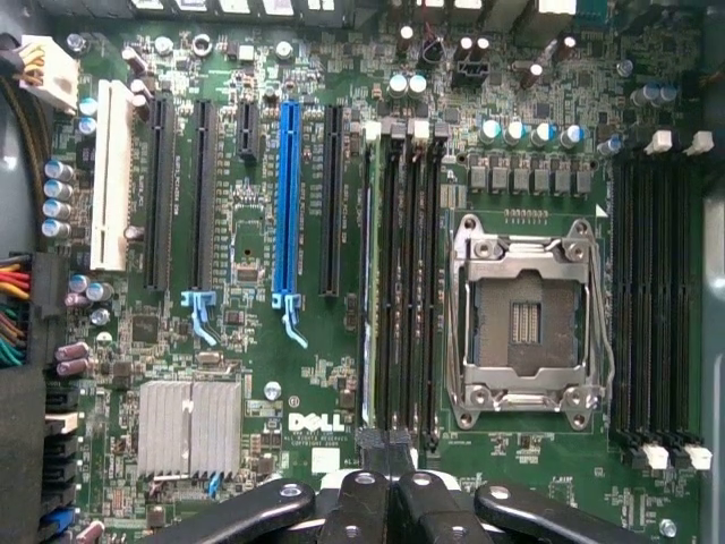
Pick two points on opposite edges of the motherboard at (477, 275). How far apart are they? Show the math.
Real span ≈ 30.4 cm
Edges: (72, 277), (698, 275)
Span in the image = √((698 − 72)² + (277 − 275)²) = 626 px
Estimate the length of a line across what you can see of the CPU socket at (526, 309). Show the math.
Real span ≈ 8.4 cm
Edges: (525, 410), (528, 236)
Span in the image = √((528 − 525)² + (410 − 236)²) = 174 px
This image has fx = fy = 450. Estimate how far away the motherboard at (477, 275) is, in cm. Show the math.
Depth = focal length × real span / span in the image = 450 × 30.4 / 626 = 21.9 cm
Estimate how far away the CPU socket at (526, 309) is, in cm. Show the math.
Depth = focal length × real span / span in the image = 450 × 8.4 / 174 = 21.7 cm
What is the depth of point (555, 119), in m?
0.222
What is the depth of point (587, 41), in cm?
22.4
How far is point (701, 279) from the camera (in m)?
0.223
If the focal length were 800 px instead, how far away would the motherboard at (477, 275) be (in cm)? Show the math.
Depth = focal length × real span / span in the image = 800 × 30.4 / 626 = 38.8 cm
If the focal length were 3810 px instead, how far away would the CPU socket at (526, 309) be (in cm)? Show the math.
Depth = focal length × real span / span in the image = 3810 × 8.4 / 174 = 183.9 cm
